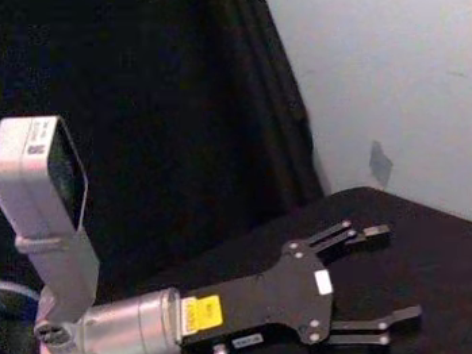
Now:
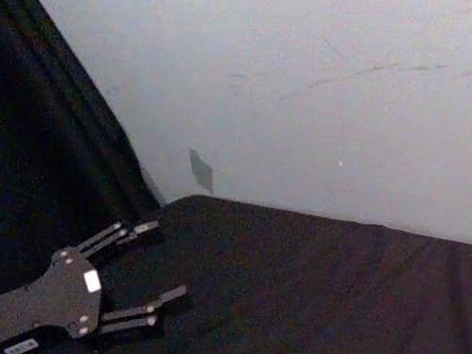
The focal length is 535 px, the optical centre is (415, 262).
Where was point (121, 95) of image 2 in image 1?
[314, 79]
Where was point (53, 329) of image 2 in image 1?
[283, 328]
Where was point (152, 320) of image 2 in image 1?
[384, 339]
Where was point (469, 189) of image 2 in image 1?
out of view
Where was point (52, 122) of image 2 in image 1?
[246, 97]
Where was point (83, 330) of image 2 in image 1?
[314, 336]
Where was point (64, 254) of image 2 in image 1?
[293, 247]
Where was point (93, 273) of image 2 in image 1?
[324, 274]
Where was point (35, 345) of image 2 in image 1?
[260, 340]
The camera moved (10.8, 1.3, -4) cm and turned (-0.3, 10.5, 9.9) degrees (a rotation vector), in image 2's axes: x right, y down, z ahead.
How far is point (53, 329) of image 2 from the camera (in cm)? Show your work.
Same point in image 1: (283, 328)
Lens distortion: small
Corrected for the turn = (283, 328) rotated by (0.3, -10.5, -9.9) degrees = (188, 361)
Disparity in x = 188 - 53 = 135 px
Pixels from centre = 188 - 415 = -227 px
Depth = (focal length * move right - pixels from centre * move ahead) / disparity = (535 * 10.8 - (-227) * (-4)) / 135 = (5778 - 908) / 135 = 4870 / 135 = 36.1 cm
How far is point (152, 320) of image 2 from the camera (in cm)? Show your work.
Same point in image 1: (384, 339)
Lens distortion: small
Corrected for the turn = (384, 339) rotated by (0.3, -10.5, -9.9) degrees = (298, 351)
Disparity in x = 298 - 152 = 146 px
Pixels from centre = 298 - 415 = -117 px
Depth = (focal length * move right - pixels from centre * move ahead) / disparity = (535 * 10.8 - (-117) * (-4)) / 146 = (5778 - 468) / 146 = 5310 / 146 = 36.4 cm
